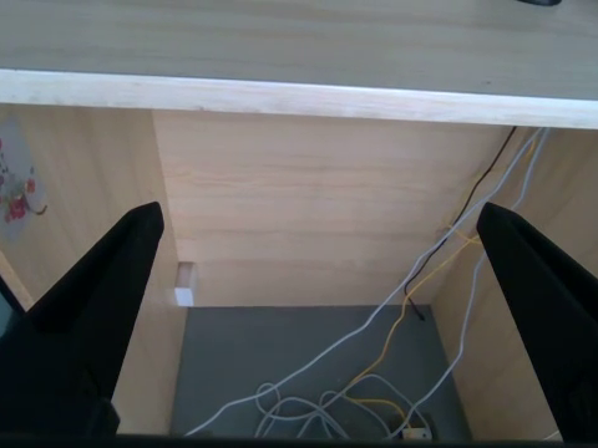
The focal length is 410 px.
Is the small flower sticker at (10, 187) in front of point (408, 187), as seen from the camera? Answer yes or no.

Yes.

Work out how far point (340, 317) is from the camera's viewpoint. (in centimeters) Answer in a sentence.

It's 119.2 cm away.

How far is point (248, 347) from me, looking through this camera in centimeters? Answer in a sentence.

The depth is 111.4 cm.

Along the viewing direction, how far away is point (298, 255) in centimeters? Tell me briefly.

About 105.7 cm.

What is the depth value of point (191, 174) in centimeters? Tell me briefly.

About 82.9 cm.

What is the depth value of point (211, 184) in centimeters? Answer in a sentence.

That's 85.6 cm.

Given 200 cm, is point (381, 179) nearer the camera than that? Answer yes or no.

Yes.

